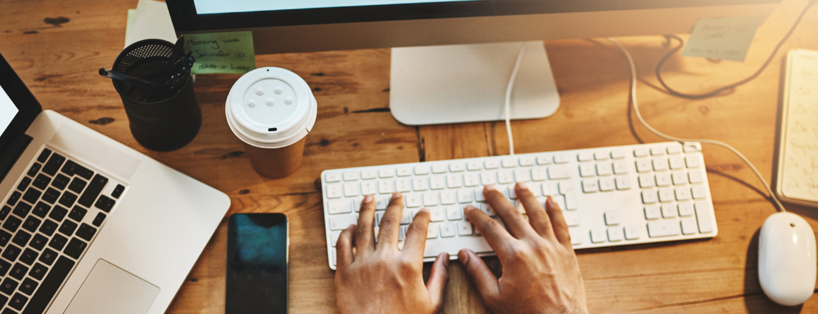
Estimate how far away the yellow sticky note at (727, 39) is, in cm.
56.7
